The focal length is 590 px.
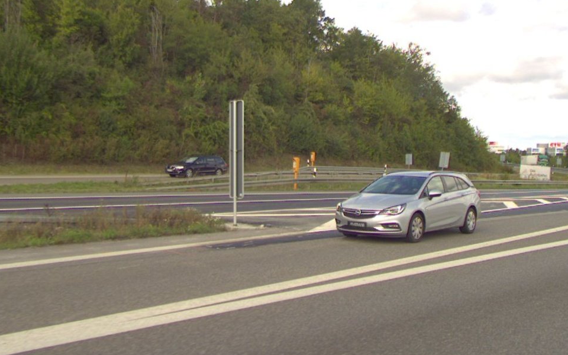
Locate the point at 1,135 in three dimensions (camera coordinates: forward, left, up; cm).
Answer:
(3759, 1877, 271)

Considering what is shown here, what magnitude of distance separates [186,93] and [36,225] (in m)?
42.4

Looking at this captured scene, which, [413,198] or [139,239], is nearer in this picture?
[139,239]

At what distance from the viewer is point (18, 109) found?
1505 inches

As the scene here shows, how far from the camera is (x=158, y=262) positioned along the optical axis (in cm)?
924

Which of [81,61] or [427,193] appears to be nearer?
[427,193]

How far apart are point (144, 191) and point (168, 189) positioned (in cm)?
186

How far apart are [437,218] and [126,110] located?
122 feet

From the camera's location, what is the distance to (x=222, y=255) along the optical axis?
1003cm

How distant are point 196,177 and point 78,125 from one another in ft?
42.3

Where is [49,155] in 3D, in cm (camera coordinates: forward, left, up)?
(3832, 1579, 141)

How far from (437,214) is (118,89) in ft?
125

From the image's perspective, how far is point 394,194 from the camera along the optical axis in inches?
506

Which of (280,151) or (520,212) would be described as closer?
(520,212)

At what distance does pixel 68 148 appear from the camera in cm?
3938

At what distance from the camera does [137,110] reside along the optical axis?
46.3m

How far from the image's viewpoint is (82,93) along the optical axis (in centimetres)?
4319

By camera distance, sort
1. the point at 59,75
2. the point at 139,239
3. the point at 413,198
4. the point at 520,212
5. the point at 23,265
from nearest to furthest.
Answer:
1. the point at 23,265
2. the point at 139,239
3. the point at 413,198
4. the point at 520,212
5. the point at 59,75

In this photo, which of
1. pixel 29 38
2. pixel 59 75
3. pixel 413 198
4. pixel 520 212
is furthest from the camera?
pixel 59 75

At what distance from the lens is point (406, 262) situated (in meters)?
9.37

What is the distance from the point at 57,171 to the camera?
37.5 m

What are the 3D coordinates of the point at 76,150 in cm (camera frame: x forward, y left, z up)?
(3948, 1436, 178)

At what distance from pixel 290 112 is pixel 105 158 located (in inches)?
1072
